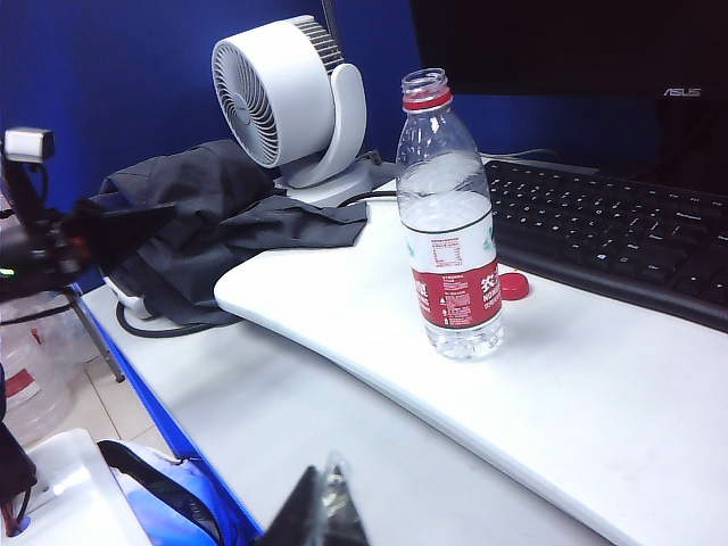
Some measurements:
Say how far the point at (559, 319) is from the point at (356, 378).
a: 89.5 centimetres
b: 19.4 centimetres
c: 9.0 centimetres
d: 41.7 centimetres
b
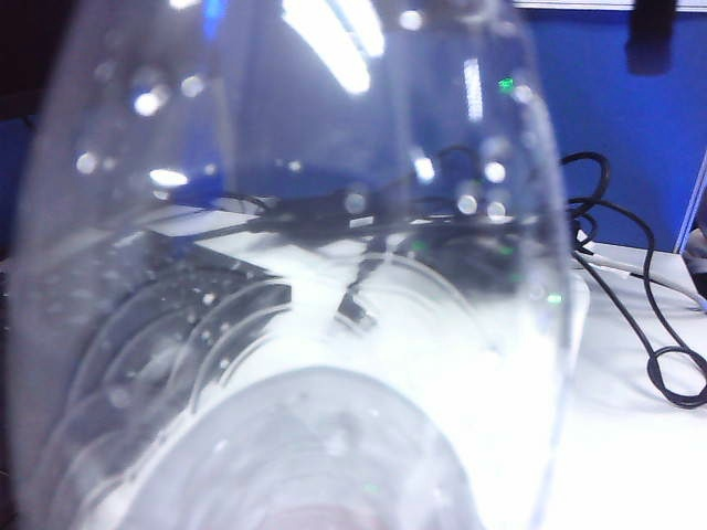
Say how far the point at (668, 319) is from the point at (589, 188).
a: 12.8 centimetres
b: 27.7 centimetres
c: 18.8 centimetres
c
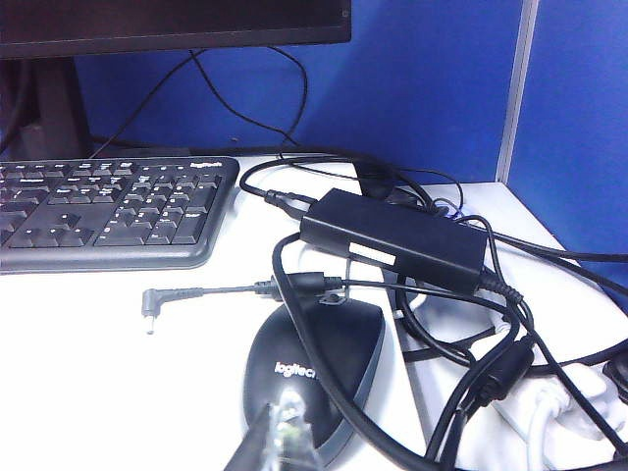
Say how far the point at (501, 180) is from the point at (320, 358).
a: 44.7 centimetres
b: 73.9 centimetres
c: 16.3 centimetres
d: 27.0 centimetres
a
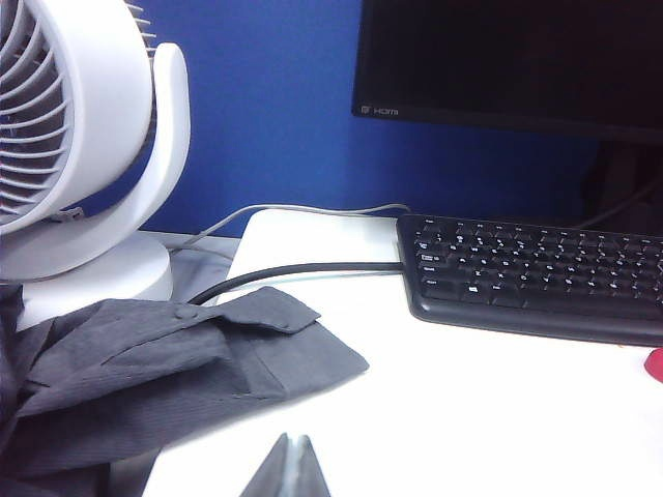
Say how far the point at (594, 111) is from the point at (98, 352).
a: 73.7 centimetres
b: 21.8 centimetres
c: 40.1 centimetres
c
